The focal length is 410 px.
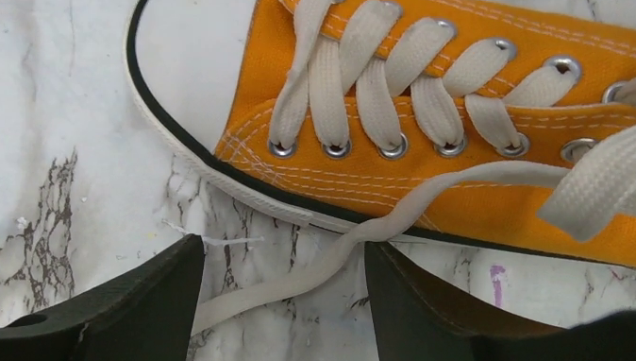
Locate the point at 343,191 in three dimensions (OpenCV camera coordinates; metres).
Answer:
(0.008, 0.004, 0.132)

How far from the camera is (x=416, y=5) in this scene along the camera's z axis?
0.122 m

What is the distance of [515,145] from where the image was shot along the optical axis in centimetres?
11.8

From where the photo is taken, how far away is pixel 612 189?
0.077 metres

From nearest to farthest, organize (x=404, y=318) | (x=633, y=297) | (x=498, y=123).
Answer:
(x=404, y=318)
(x=498, y=123)
(x=633, y=297)

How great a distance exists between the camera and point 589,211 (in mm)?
78

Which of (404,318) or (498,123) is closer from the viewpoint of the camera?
(404,318)

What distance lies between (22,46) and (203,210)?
0.347ft

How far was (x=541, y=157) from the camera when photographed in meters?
0.118

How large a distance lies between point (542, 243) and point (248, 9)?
0.115 m

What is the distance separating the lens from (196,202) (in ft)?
0.550

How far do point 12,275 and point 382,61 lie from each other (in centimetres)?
17.4

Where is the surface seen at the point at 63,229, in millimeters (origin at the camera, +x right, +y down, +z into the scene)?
(-108, 21, 168)

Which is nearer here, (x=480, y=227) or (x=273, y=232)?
(x=480, y=227)

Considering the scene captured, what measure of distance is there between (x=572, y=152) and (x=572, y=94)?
16 mm

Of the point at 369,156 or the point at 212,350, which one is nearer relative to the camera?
the point at 369,156

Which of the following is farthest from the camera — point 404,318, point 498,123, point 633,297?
point 633,297

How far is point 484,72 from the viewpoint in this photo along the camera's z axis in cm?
11.2

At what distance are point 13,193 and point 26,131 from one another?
2.7 centimetres

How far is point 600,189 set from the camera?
0.077m

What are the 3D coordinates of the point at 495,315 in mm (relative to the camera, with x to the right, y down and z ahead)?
(34, 26, 78)

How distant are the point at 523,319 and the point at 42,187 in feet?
0.599

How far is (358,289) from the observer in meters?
0.166
